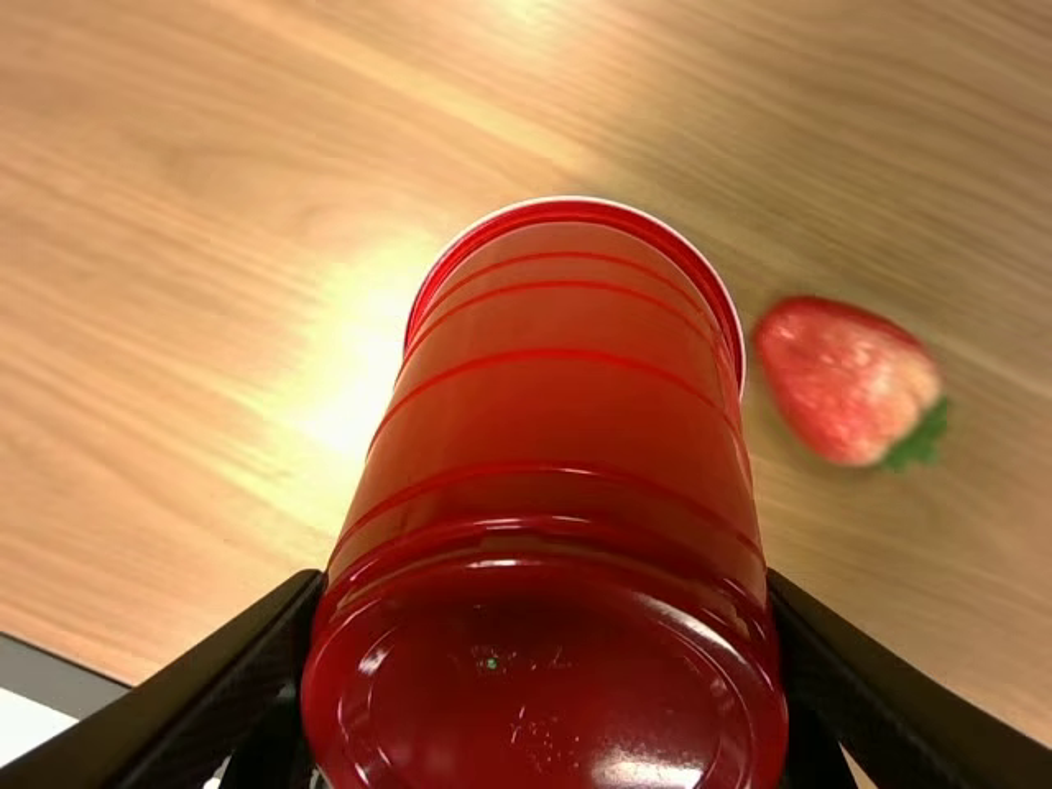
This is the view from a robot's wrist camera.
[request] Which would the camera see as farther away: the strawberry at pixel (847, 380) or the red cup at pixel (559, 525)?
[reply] The strawberry.
